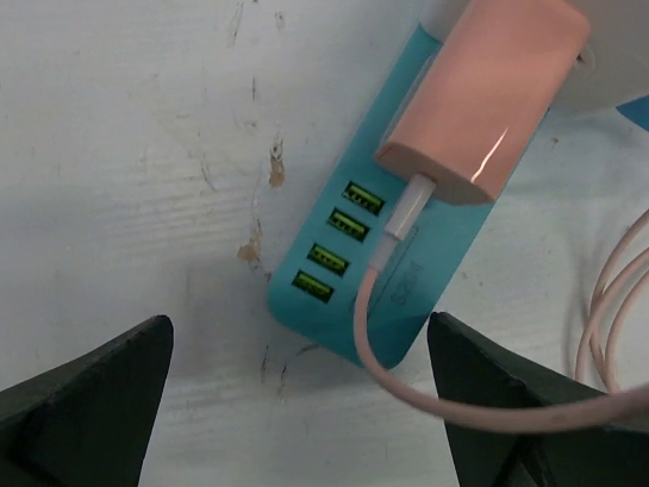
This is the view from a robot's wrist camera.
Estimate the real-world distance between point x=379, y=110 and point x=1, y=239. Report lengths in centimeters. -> approx 14.0 cm
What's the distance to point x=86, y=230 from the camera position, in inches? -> Its depth is about 6.5 in.
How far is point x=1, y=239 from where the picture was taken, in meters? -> It's 0.165 m away.
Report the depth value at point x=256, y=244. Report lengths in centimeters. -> Maybe 16.9 cm.
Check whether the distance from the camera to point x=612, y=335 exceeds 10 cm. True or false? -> true
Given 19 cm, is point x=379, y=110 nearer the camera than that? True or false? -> true
